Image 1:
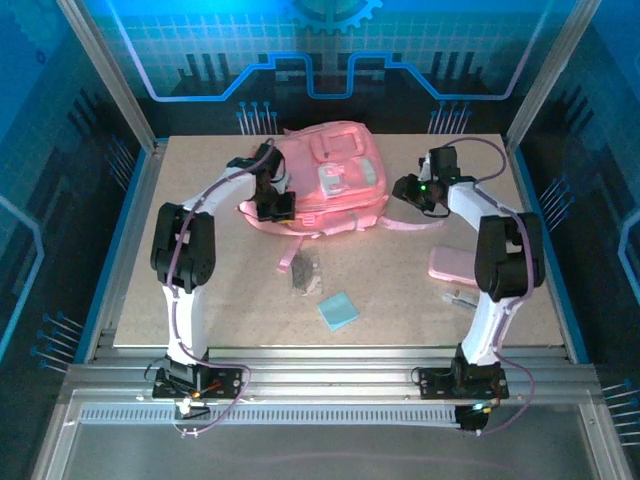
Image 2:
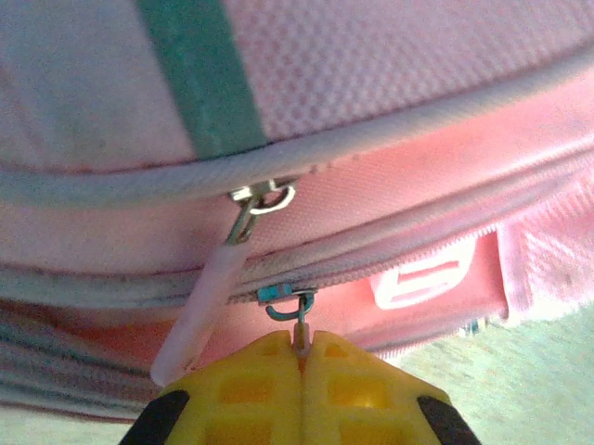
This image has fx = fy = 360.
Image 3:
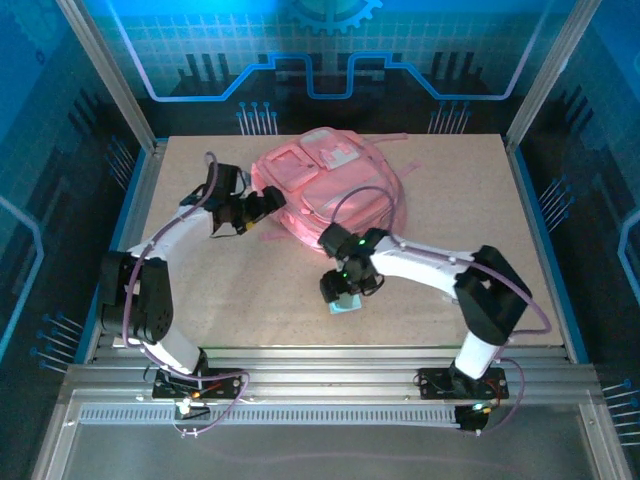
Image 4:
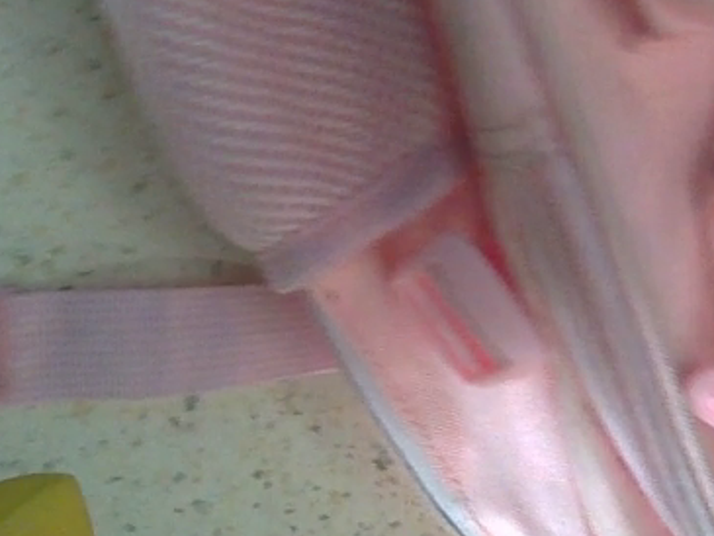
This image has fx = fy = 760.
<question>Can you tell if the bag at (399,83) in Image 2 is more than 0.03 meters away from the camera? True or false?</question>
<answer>true</answer>
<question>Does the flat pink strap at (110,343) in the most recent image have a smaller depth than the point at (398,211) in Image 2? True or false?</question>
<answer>false</answer>
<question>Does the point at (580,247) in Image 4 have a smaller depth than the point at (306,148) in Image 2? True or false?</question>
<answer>false</answer>
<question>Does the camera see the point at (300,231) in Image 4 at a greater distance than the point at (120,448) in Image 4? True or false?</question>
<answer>false</answer>
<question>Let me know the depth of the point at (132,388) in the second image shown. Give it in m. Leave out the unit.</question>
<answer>0.103</answer>
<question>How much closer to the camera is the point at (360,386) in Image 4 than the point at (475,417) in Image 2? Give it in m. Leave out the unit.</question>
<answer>0.042</answer>
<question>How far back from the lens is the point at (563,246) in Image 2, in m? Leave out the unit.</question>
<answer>0.131</answer>
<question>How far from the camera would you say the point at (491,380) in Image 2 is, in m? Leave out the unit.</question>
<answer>0.222</answer>
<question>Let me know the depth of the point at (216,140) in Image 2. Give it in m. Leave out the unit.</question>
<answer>0.070</answer>
